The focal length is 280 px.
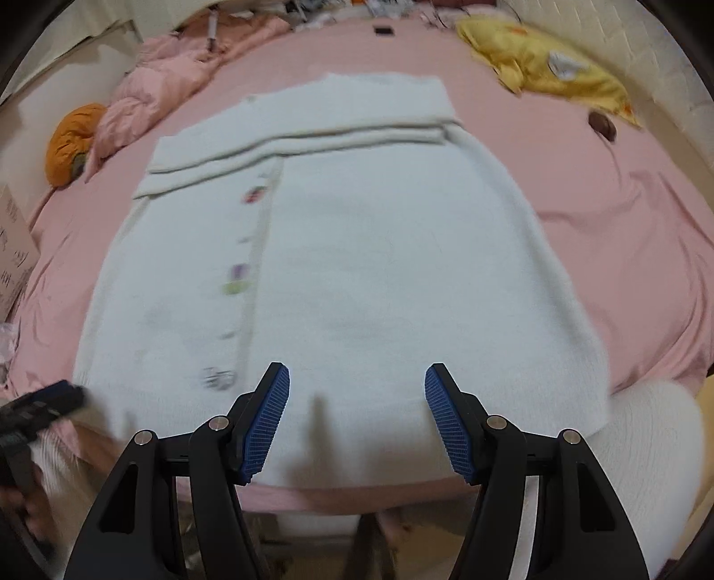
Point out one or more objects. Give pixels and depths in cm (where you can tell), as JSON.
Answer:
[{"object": "pink duvet", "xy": [170, 89]}, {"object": "white knit cardigan", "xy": [366, 268], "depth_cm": 17.5}, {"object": "orange cushion", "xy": [72, 143]}, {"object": "yellow garment", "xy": [549, 67]}]

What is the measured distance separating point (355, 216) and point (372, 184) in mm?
39

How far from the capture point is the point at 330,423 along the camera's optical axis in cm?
13.5

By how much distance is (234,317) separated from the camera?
0.169 metres

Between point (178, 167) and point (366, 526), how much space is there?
1.423ft

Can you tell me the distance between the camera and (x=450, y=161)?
0.706 ft

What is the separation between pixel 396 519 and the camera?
0.110 m

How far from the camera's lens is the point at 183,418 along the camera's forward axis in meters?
0.142

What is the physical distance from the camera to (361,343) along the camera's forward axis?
0.153 meters

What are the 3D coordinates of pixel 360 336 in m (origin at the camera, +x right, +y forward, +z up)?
(0.003, 0.155, -0.021)

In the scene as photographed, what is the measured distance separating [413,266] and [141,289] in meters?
0.241

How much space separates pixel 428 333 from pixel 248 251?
0.141 metres

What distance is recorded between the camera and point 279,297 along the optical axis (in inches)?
6.81

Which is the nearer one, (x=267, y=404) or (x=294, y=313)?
(x=267, y=404)

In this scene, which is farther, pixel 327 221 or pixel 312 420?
pixel 327 221

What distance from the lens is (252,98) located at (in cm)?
36.4

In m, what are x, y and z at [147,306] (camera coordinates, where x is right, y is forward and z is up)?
(-0.181, 0.190, -0.007)

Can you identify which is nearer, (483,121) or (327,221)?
(327,221)
